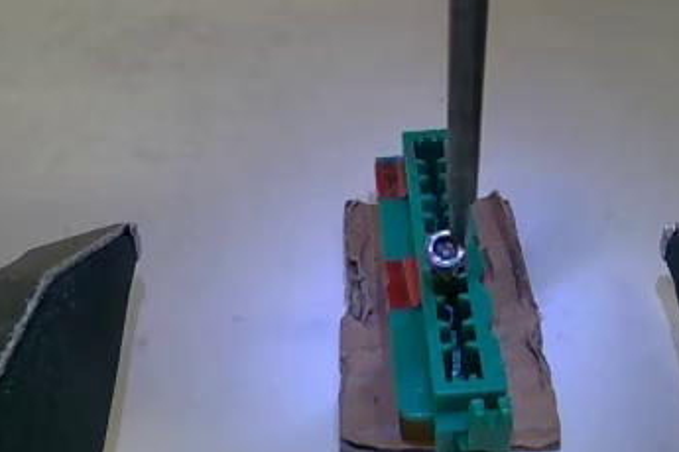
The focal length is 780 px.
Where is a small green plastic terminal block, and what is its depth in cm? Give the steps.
Location: (445, 346)
Opposite edges: (389, 315), (488, 297)
Apparent size = sqrt((488 - 389)^2 + (315 - 297)^2) = 101 px
Real size ≈ 1.3 cm
Depth = focal length * real size / apparent size = 780 * 1.3 / 101 = 10.0 cm
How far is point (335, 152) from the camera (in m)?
0.135
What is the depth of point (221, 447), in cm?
10.0
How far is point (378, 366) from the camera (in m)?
0.105
